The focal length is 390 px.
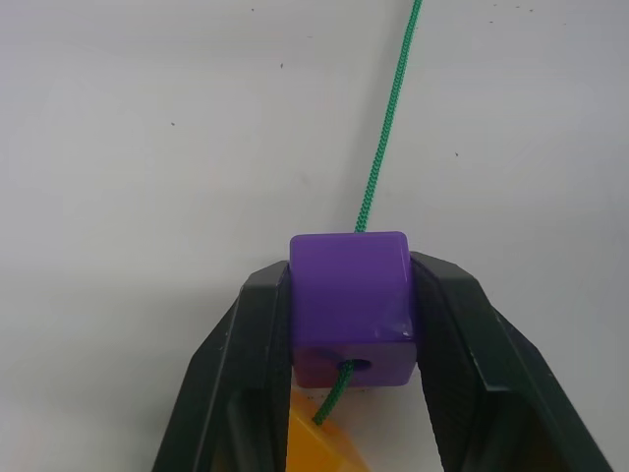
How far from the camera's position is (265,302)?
7.3cm

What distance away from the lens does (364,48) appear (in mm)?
141

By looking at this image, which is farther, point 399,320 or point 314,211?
point 314,211

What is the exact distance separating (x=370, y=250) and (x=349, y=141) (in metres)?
0.052

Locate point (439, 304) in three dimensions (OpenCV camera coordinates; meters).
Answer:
(0.023, 0.013, 0.072)

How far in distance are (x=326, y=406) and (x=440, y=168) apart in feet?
0.256

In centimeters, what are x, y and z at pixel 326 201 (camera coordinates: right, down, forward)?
(0.4, -1.1, 12.3)

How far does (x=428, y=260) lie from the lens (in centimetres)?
8.8

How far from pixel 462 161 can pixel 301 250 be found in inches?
2.52

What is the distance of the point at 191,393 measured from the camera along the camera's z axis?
0.061 meters

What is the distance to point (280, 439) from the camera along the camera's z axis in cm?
6.5

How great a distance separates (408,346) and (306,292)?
25 millimetres

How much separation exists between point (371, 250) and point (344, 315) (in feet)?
0.055

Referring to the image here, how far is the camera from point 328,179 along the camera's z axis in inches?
4.91

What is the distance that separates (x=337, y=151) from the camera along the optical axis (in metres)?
0.128

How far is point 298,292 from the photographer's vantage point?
0.086m

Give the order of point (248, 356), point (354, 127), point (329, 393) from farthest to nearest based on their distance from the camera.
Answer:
point (354, 127), point (329, 393), point (248, 356)

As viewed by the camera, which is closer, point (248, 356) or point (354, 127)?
point (248, 356)

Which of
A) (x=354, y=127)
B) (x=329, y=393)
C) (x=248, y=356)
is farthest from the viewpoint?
(x=354, y=127)

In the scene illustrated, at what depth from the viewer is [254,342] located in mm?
65

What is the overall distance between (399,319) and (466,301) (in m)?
0.016

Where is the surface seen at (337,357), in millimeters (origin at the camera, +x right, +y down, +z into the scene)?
(5, 27, 86)
